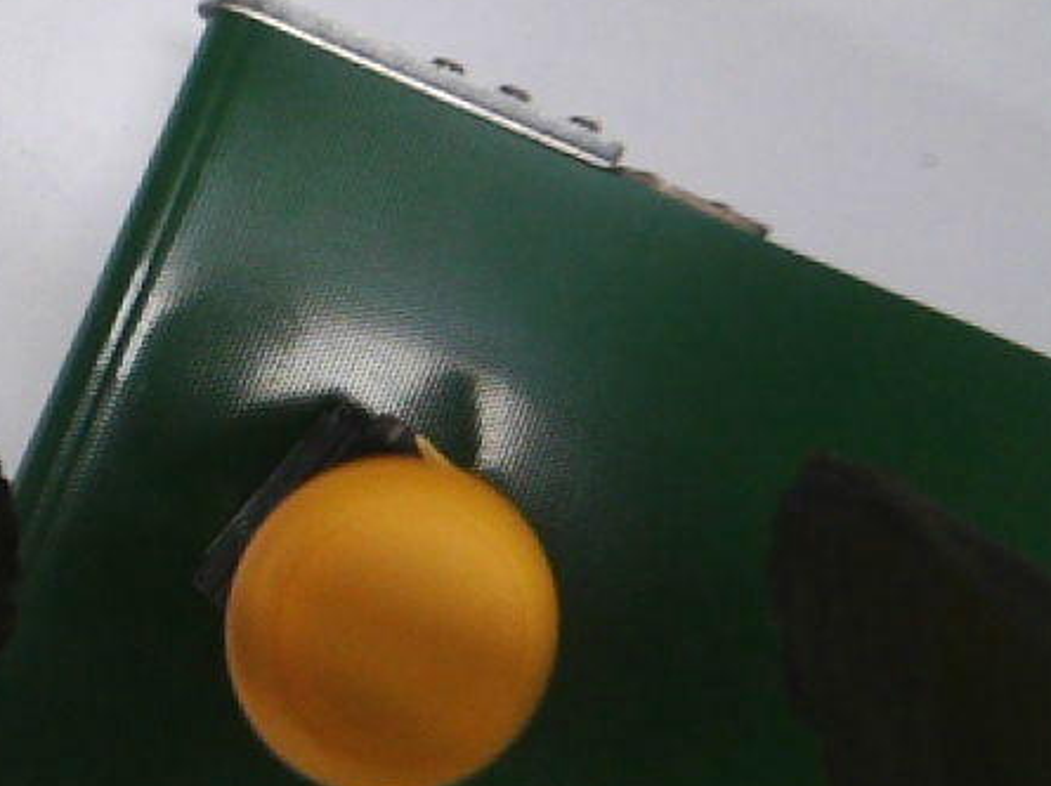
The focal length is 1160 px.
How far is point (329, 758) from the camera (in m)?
0.141
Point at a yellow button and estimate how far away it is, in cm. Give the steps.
Position in the image: (390, 612)
Endpoints: (227, 627), (556, 627)
Span in pixels = 556 − 227 = 329 px
Physical span ≈ 4.2 cm
Distance from the camera = focal length × physical span ÷ span in pixels = 1160 × 4.2 ÷ 329 = 14.8 cm
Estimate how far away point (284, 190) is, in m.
0.206
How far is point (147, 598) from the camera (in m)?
0.199
